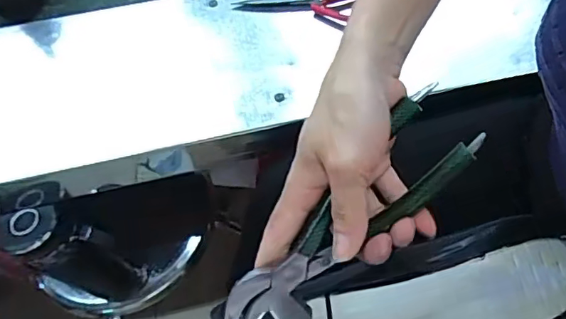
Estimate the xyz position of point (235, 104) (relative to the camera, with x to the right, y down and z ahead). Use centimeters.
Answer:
(-5.0, -6.3, 58.1)

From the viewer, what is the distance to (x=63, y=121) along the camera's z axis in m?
0.635

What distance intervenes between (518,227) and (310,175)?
0.158 m

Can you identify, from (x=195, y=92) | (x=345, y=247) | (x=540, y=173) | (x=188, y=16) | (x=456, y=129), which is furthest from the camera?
(x=188, y=16)

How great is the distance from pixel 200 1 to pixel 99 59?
0.141 m

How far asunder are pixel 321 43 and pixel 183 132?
186 mm

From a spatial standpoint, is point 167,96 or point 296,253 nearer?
point 296,253

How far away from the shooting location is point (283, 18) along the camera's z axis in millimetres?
633

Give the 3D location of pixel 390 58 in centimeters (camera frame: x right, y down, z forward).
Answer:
(6.5, -6.2, 29.8)

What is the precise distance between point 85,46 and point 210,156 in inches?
8.96

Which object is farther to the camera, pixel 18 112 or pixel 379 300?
pixel 18 112

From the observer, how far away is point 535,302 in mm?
313

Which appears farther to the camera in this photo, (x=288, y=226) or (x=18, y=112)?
(x=18, y=112)

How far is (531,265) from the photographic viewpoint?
0.324 m

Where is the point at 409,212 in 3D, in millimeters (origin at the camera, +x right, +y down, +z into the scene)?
(78, 32, 306)

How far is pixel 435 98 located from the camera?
1.791 ft

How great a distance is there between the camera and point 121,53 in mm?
664

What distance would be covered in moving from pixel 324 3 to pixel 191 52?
174 millimetres

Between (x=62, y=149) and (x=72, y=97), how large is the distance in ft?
0.249

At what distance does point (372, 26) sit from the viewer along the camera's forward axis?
288mm

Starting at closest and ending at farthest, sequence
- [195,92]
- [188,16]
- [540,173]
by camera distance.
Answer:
[540,173] → [195,92] → [188,16]

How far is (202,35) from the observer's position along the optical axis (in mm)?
643

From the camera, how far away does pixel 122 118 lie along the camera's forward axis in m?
0.620
